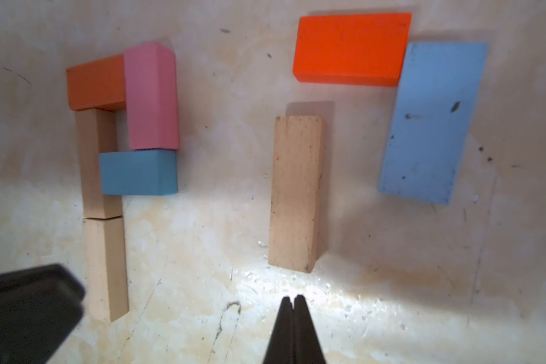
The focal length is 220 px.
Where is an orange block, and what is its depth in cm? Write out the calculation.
Location: (351, 48)
Edge pixels: (296, 44), (405, 50)
Size in pixels = sqrt((405 - 296)^2 + (50 - 44)^2) = 109 px
Physical size ≈ 4.9 cm
Depth = focal length * physical size / size in pixels = 220 * 4.9 / 109 = 9.9 cm
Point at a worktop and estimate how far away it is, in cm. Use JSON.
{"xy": [394, 300], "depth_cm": 11.3}
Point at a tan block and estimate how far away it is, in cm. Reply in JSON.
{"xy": [295, 193], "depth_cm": 11.1}
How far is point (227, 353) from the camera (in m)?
0.150
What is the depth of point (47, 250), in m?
0.210
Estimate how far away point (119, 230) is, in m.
0.171
